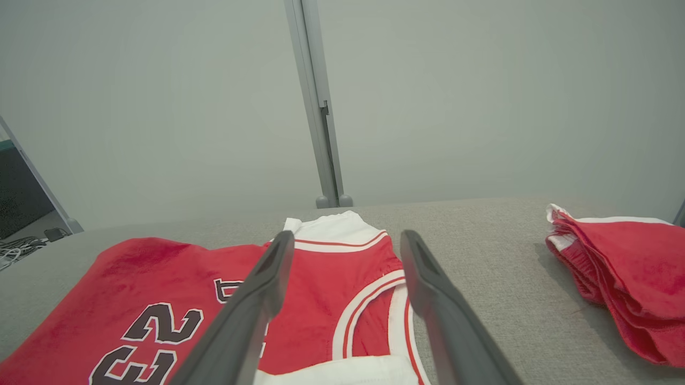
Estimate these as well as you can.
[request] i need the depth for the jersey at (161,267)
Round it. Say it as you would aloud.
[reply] thirteen inches
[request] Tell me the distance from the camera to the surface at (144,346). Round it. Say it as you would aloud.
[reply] ten inches
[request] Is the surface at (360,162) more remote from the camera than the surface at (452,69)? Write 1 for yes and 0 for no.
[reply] 1
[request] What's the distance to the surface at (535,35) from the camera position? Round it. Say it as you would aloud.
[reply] twenty-one inches
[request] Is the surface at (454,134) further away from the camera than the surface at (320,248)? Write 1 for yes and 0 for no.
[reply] 1
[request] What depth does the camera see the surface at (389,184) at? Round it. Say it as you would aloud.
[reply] thirty inches
